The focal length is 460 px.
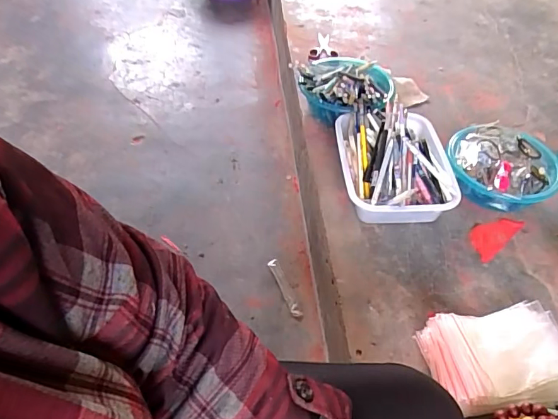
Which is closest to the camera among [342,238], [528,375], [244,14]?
[528,375]

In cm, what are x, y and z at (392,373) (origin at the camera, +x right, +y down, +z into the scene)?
(11.9, 17.1, 47.8)

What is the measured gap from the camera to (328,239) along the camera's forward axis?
2.842ft

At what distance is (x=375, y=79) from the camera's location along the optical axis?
3.747ft

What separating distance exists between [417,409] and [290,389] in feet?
0.505

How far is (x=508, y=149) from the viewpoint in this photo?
3.059 ft

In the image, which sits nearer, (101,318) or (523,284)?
(101,318)

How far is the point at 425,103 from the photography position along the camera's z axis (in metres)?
1.166

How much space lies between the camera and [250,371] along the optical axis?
1.198 ft

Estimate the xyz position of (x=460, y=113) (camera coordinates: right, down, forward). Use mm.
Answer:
(460, -244, 1146)

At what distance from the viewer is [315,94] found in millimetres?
1057

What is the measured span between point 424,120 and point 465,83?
1.061 ft

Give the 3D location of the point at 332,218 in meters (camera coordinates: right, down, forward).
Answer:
(0.107, 0.017, 0.909)

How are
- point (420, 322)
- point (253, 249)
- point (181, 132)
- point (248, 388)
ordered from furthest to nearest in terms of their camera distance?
point (181, 132) > point (253, 249) > point (420, 322) > point (248, 388)

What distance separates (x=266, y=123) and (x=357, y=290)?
29.65 inches

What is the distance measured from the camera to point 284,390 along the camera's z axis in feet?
1.230

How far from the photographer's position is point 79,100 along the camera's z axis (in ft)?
4.929

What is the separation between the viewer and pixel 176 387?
0.341m

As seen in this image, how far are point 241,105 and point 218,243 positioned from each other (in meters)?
0.565

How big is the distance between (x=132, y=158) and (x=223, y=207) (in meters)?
0.343

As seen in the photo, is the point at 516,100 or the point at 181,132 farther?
the point at 181,132

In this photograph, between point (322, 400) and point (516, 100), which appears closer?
point (322, 400)

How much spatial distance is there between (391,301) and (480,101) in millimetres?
689
